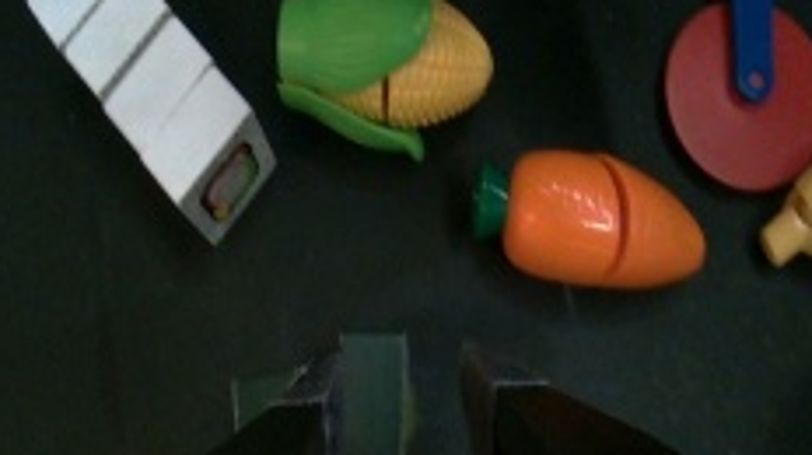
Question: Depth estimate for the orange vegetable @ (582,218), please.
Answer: Its depth is about 18.4 centimeters.

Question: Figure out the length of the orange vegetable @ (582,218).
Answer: Approximately 7.8 centimeters.

